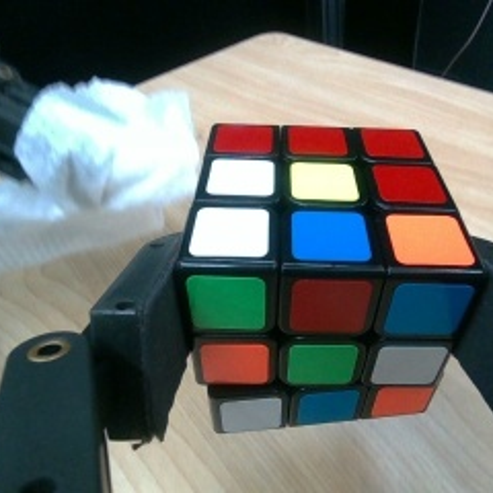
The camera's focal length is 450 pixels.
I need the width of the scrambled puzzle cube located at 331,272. 5.0 cm
